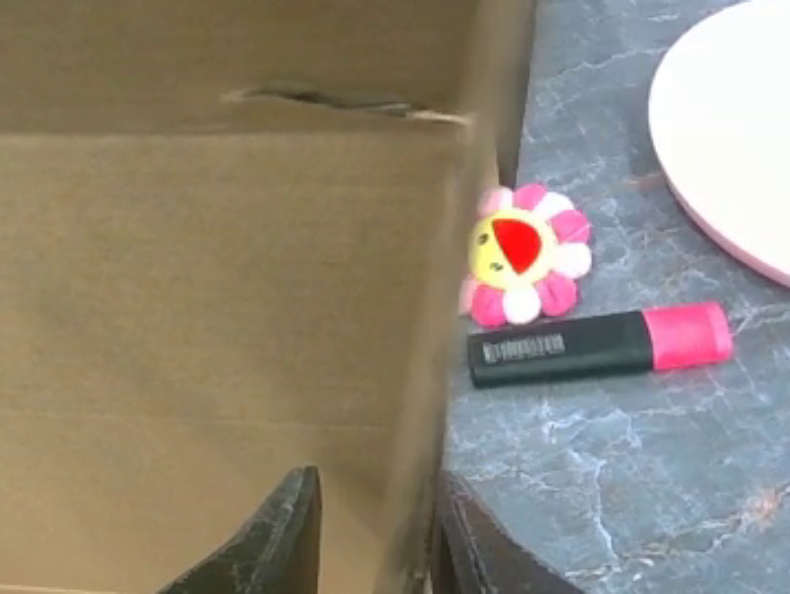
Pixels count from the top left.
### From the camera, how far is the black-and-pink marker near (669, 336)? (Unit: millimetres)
The range from the camera to the black-and-pink marker near (669, 336) is 346 millimetres.

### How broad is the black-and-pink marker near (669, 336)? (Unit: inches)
The black-and-pink marker near (669, 336) is roughly 0.9 inches across.

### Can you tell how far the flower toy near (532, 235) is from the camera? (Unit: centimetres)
From the lens, the flower toy near (532, 235) is about 37.2 centimetres away.

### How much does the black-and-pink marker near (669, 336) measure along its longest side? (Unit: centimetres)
A ruler laid along the black-and-pink marker near (669, 336) would read about 10.6 centimetres.

